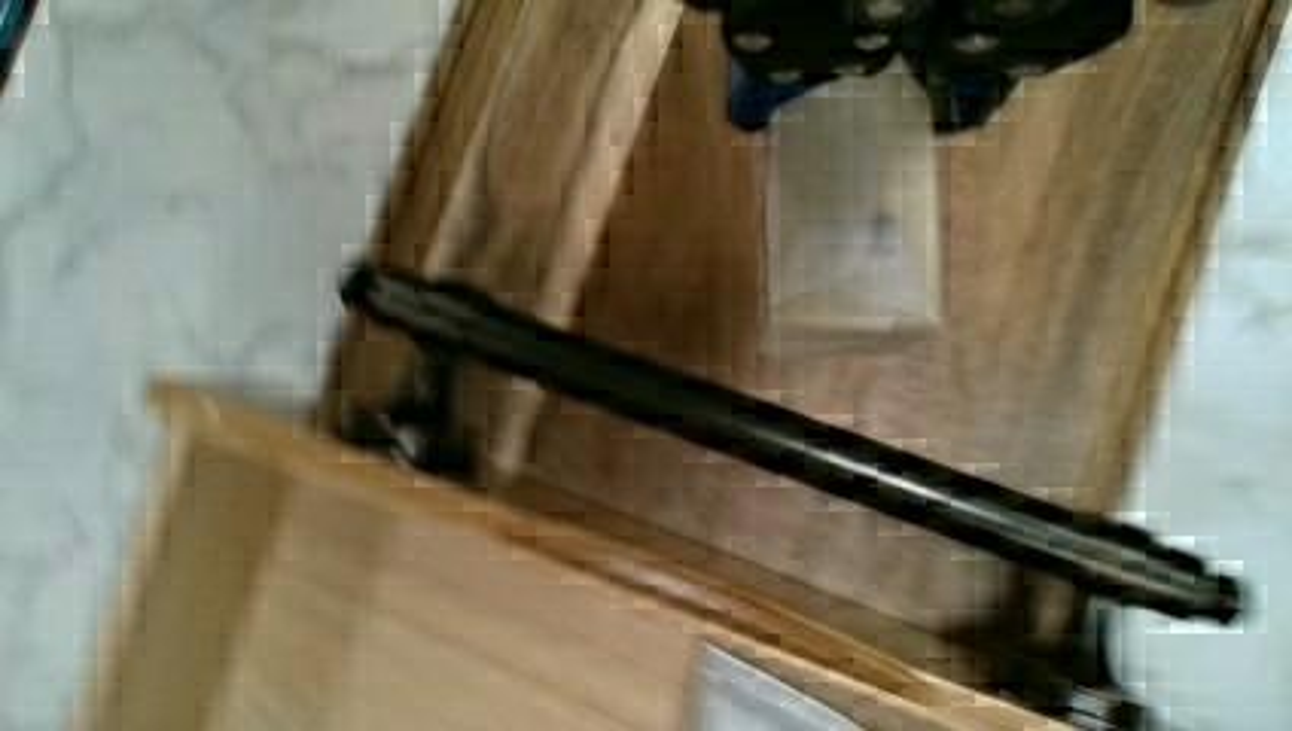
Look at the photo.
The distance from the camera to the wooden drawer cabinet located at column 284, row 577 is 37.6 centimeters.
